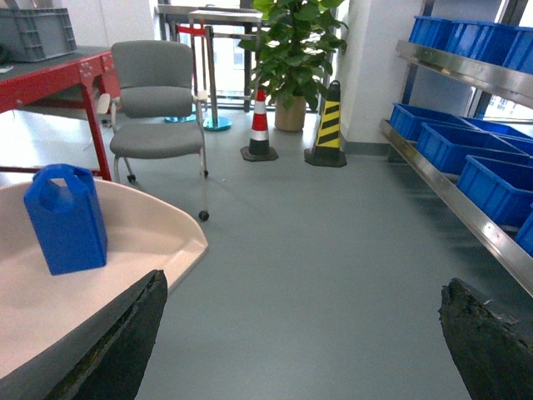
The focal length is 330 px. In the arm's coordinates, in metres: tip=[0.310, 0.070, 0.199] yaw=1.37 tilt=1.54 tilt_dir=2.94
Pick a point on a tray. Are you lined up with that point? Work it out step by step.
Tray: at (126, 242)
Spot straight below the gripper: below the image
Error right in the image ~ -0.157 m
Error up in the image ~ 0.189 m
Image right, in the arm's axes = (cos(yaw), sin(yaw)) = (cos(1.37), sin(1.37)) = (0.199, 0.980)
Image up, in the arm's axes = (-sin(yaw), cos(yaw)) = (-0.980, 0.199)
Move = error right * image right + error up * image up = -0.157 * (0.199, 0.980) + 0.189 * (-0.980, 0.199) = (-0.216, -0.116) m
New position = tip + move = (0.310, 0.070) + (-0.216, -0.116) = (0.094, -0.046) m
Distance to move = sqrt((-0.216)**2 + (-0.116)**2) = 0.245 m
Lined up (within 0.02 m)? 0.245 >= 0.02, so no
